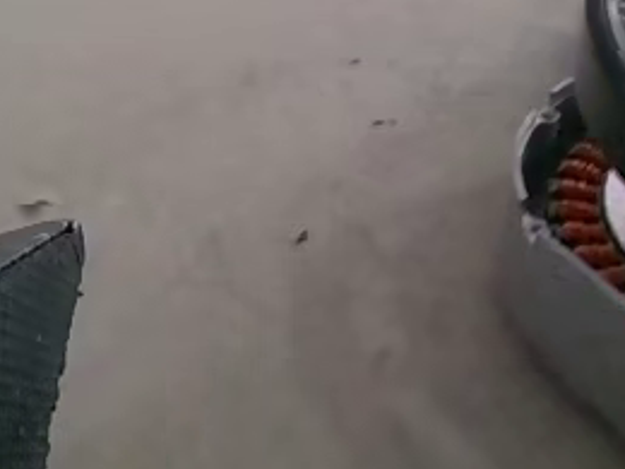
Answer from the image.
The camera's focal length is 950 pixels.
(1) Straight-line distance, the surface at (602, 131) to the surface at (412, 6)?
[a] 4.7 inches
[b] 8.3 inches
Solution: [a]
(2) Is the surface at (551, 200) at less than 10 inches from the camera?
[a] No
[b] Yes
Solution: [b]
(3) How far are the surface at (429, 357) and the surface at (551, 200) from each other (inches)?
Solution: 1.3 inches
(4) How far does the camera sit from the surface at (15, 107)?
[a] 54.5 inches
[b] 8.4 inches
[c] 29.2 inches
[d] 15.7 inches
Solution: [b]
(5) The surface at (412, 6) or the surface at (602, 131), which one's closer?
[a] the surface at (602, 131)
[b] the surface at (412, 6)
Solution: [a]
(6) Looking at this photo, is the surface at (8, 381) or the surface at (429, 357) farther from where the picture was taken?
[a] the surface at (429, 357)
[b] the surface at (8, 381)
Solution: [a]
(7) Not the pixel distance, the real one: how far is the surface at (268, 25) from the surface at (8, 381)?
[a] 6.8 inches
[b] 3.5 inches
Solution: [a]
